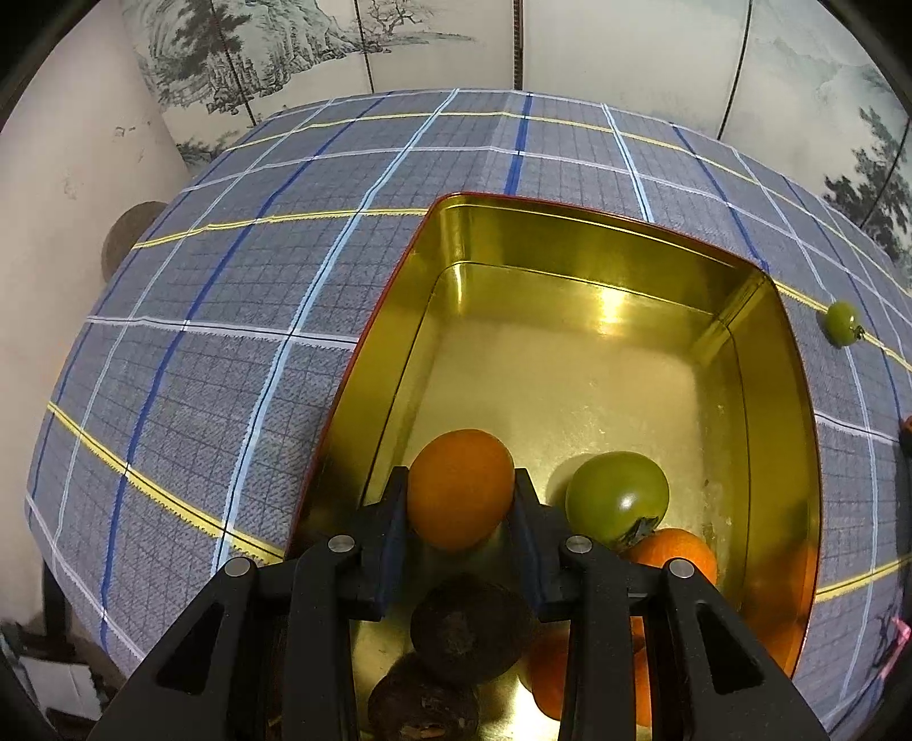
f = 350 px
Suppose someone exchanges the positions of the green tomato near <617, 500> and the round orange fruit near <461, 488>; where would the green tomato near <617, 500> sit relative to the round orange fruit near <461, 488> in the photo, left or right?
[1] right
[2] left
2
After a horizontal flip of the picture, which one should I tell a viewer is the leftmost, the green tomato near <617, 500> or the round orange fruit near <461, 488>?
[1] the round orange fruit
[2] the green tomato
2
